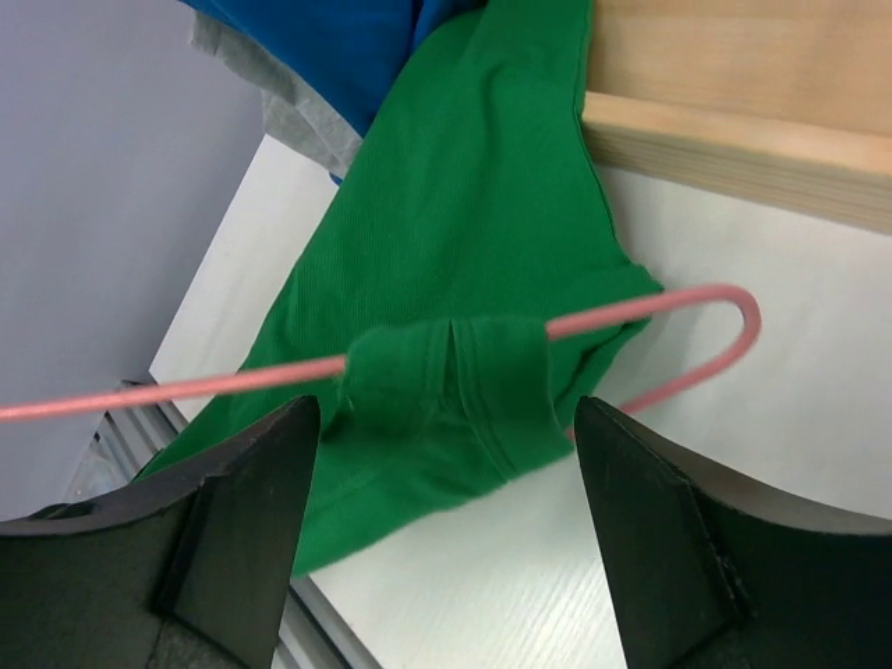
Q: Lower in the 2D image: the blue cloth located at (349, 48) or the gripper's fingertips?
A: The gripper's fingertips
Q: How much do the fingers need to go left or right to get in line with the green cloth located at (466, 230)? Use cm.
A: right 1.0
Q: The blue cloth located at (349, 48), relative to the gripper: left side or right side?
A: left
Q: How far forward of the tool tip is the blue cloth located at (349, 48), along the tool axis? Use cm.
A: 27.5
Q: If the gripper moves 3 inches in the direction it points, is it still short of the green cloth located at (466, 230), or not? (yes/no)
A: Yes
